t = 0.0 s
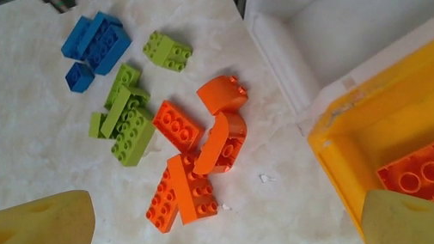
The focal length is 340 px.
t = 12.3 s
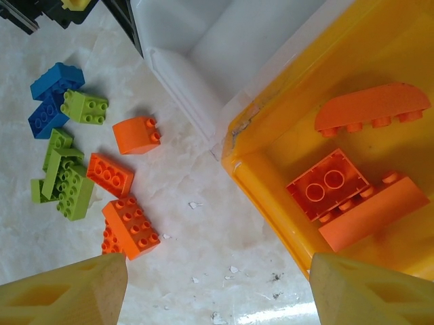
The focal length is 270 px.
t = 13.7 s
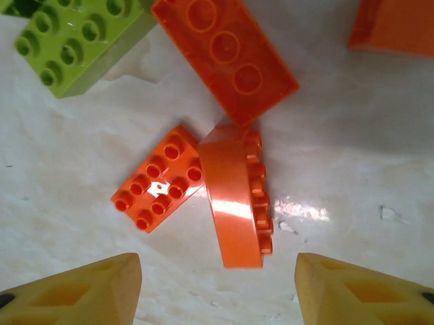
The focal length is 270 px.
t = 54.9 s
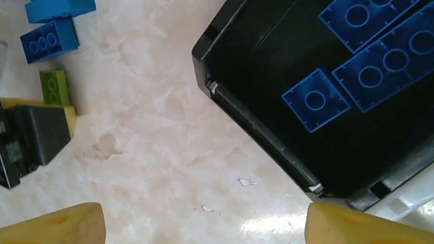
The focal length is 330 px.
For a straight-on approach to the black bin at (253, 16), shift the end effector 29 millimeters to the right and 31 millimeters up.
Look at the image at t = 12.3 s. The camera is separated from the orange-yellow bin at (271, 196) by 187 millimeters.
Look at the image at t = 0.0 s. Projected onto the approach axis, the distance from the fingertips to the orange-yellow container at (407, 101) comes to 137 millimeters.
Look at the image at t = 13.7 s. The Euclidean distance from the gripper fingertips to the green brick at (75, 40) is 113 millimeters.
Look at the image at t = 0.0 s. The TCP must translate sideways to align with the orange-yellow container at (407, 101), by 127 millimeters to the right.
